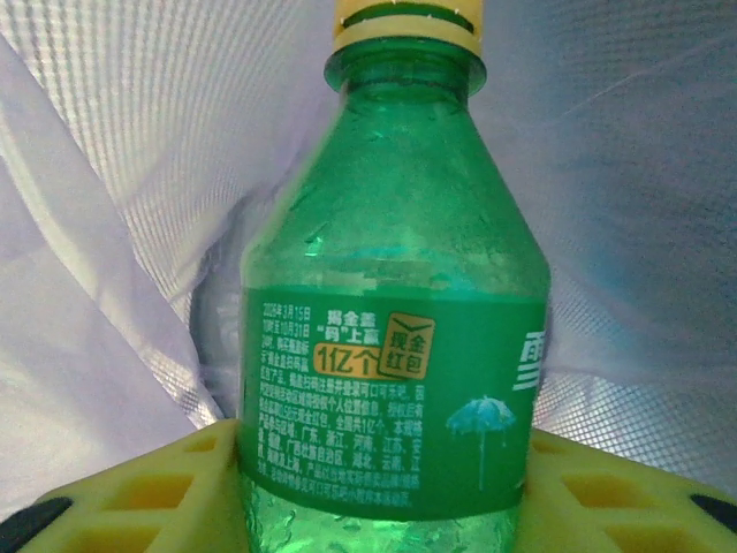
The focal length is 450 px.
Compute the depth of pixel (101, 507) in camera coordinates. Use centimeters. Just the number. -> 6.1
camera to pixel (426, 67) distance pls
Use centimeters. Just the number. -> 7.6
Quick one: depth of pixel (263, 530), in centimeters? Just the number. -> 6.9
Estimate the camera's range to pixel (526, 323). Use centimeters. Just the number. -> 6.7
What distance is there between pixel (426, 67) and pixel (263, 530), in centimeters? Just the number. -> 8.0
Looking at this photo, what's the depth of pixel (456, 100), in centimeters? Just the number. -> 7.9
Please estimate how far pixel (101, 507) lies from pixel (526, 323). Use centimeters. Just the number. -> 6.5
